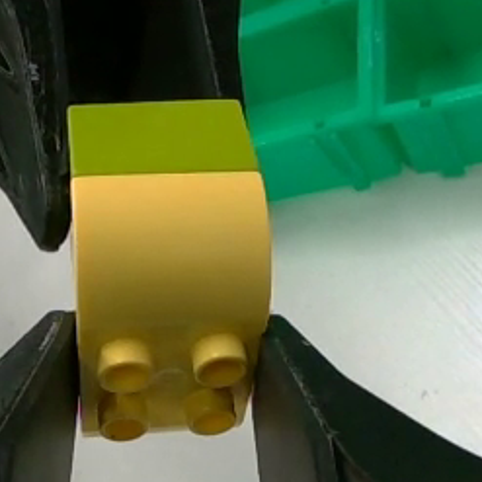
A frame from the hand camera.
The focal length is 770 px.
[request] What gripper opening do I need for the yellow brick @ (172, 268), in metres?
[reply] I'd say 0.031 m.
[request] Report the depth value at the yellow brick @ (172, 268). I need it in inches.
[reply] Looks like 4.8 in.
